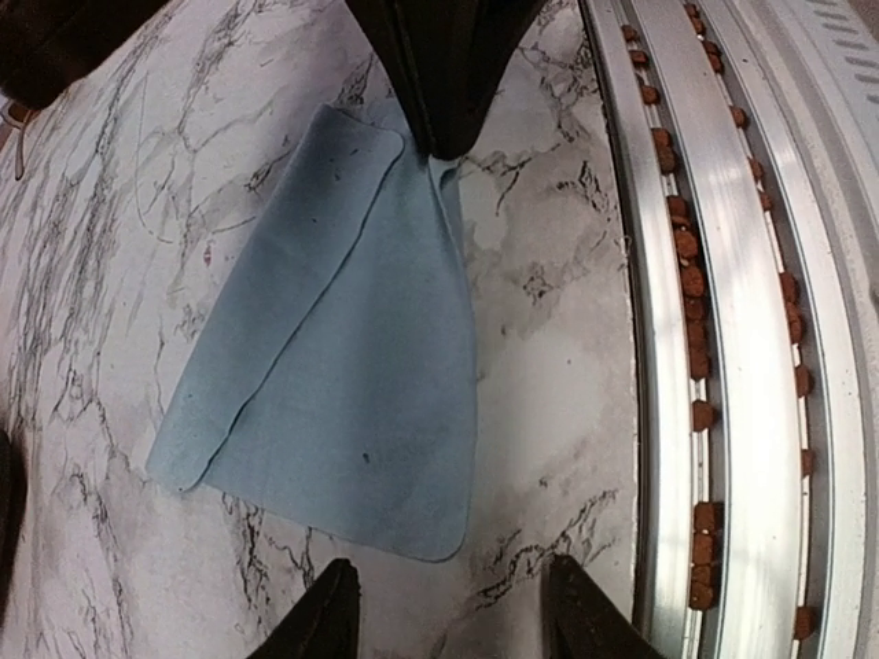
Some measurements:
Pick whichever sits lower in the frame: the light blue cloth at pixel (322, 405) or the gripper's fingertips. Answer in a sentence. In the frame, the gripper's fingertips appear lower than the light blue cloth at pixel (322, 405).
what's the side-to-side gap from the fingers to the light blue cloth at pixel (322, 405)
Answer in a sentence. The side offset from the fingertips to the light blue cloth at pixel (322, 405) works out to 3.6 centimetres to the left.
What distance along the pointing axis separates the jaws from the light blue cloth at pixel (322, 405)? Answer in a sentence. Measured along the approach axis, the fingertips are short of the light blue cloth at pixel (322, 405) by 4.4 centimetres.
